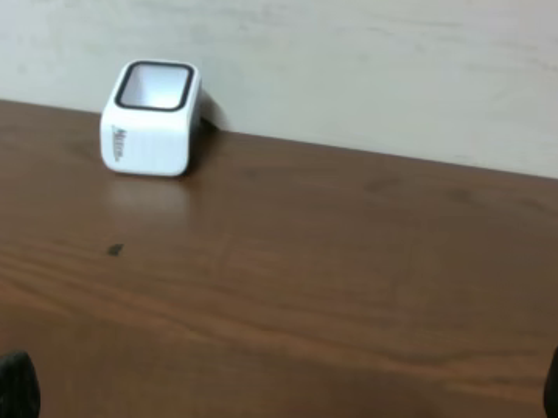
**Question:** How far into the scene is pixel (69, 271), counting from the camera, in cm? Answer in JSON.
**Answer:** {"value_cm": 37.6}

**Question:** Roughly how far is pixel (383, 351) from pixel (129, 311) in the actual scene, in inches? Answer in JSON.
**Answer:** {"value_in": 6.8}

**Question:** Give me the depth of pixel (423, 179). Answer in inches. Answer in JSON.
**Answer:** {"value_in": 21.5}

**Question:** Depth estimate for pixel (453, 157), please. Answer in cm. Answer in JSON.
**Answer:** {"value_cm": 58.7}

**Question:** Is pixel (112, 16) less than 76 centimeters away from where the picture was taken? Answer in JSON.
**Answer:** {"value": true}

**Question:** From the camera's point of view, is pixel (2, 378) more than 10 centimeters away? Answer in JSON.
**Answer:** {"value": false}

